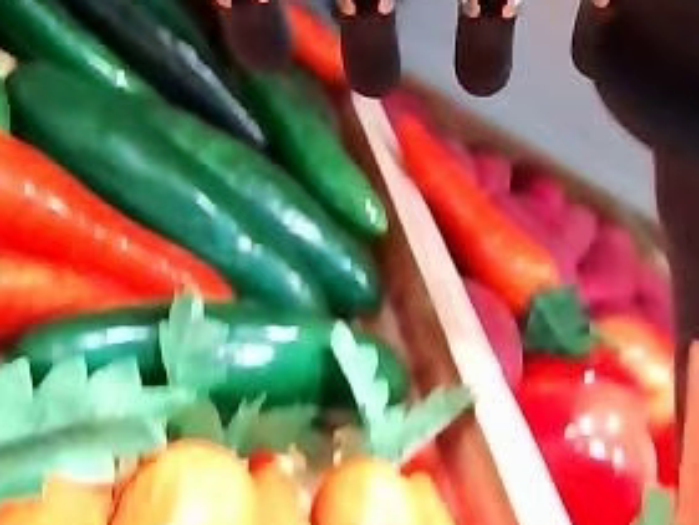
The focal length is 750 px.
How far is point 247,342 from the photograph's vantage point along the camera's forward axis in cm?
31.8

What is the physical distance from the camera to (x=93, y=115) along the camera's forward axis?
1.290 ft

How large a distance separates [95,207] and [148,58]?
0.165 meters

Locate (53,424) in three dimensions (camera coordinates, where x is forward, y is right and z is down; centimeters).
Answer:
(25.3, -9.2, 5.1)

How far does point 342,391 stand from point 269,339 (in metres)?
0.043

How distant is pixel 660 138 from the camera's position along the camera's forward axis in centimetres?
6.6

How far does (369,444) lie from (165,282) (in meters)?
0.113

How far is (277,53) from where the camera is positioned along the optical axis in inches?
7.27

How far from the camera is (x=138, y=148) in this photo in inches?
15.19

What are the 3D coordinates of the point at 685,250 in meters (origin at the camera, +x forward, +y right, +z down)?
(0.075, 0.035, -0.001)

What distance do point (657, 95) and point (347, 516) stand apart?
0.774 ft

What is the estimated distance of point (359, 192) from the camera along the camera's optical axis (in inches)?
17.58

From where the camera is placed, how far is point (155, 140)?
394 millimetres

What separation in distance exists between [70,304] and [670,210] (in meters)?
0.279

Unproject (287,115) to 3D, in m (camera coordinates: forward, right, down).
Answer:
(0.473, -0.037, -0.091)

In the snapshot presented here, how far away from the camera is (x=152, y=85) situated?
46.5cm

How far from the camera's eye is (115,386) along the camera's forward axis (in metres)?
0.265

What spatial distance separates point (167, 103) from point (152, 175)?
6.9 cm
